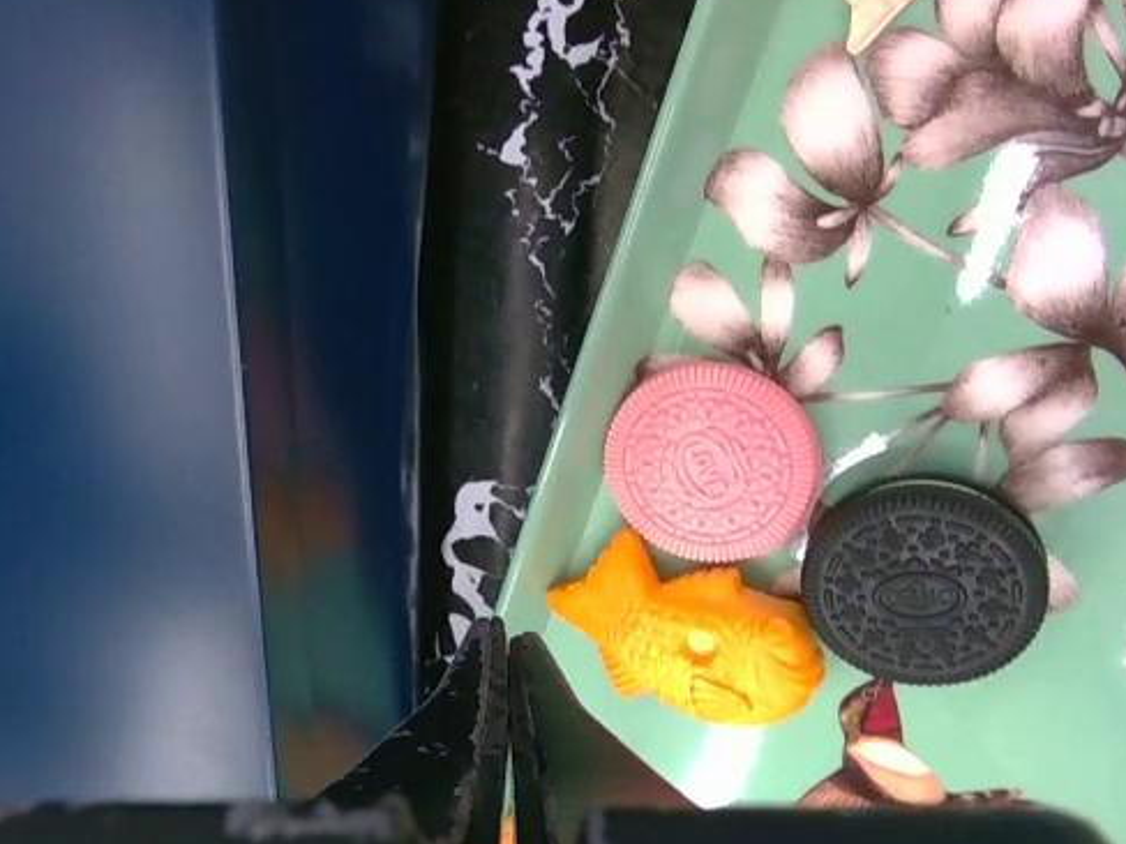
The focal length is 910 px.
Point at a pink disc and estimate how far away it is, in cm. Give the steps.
Position in the image: (711, 462)
Endpoints: (605, 462), (820, 462)
Apparent size = 820 − 605 = 215 px
True size ≈ 4.4 cm
Depth = focal length × true size / apparent size = 910 × 4.4 / 215 = 18.6 cm
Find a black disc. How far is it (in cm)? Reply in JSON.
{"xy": [921, 568], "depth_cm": 17.6}
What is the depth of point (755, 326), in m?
0.180
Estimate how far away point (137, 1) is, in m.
0.115
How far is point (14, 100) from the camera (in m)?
0.124
